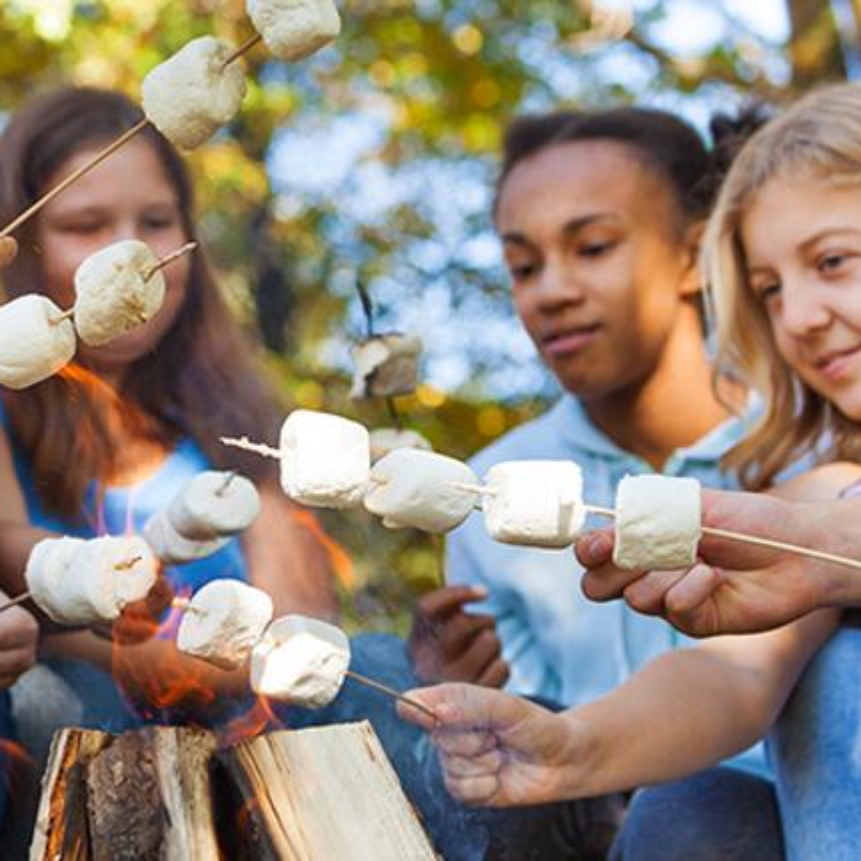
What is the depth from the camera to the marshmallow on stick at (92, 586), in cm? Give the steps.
Opposite edges: (24, 579), (158, 576)
Actual size parallel to the image plane ≈ 14.7 cm
Apparent size = √((158 − 24)² + (579 − 576)²) = 134 px
Focal length ≈ 1750 px
Distance from the camera = focal length × actual size / apparent size = 1750 × 14.7 / 134 = 192.0 cm
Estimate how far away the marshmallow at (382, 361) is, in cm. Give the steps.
Opposite edges: (353, 365), (419, 365)
Actual size parallel to the image plane ≈ 10.9 cm
Apparent size = 419 − 353 = 66 px
Distance from the camera = focal length × actual size / apparent size = 1750 × 10.9 / 66 = 289.0 cm
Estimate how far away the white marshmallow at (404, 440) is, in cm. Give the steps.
Opposite edges: (370, 451), (429, 441)
Actual size parallel to the image plane ≈ 9.3 cm
Apparent size = √((429 − 370)² + (451 − 441)²) = 60 px
Distance from the camera = focal length × actual size / apparent size = 1750 × 9.3 / 60 = 271.3 cm
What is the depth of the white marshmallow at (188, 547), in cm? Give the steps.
Opposite edges: (146, 522), (215, 552)
Actual size parallel to the image plane ≈ 9.1 cm
Apparent size = √((215 − 146)² + (552 − 522)²) = 75 px
Distance from the camera = focal length × actual size / apparent size = 1750 × 9.1 / 75 = 212.3 cm
